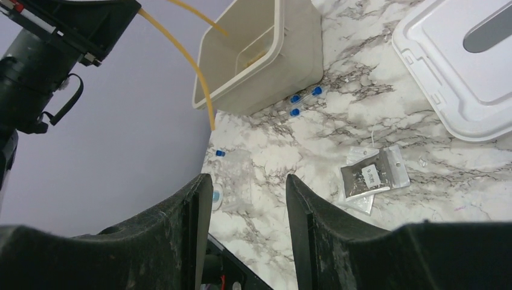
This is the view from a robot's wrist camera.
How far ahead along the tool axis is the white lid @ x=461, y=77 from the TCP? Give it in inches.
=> about 7.0 in
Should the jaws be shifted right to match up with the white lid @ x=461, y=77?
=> yes
